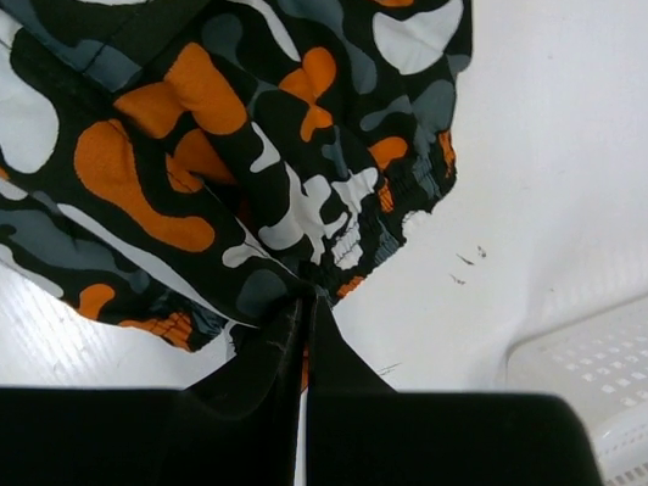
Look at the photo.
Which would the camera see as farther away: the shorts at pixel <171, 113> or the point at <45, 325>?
point at <45, 325>
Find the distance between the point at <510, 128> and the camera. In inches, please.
10.3
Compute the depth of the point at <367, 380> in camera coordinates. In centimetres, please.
8.3
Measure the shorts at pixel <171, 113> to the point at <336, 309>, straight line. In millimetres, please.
153
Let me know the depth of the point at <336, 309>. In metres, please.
0.281
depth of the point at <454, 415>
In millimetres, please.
32
